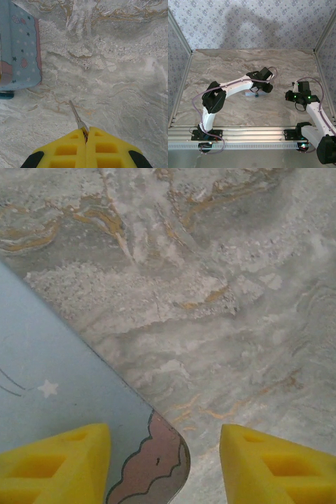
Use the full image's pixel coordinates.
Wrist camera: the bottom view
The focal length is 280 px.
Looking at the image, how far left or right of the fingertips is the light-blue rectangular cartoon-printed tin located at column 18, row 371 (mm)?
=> 50 mm left
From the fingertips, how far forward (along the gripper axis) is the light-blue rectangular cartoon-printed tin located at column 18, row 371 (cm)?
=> approximately 1.0 cm
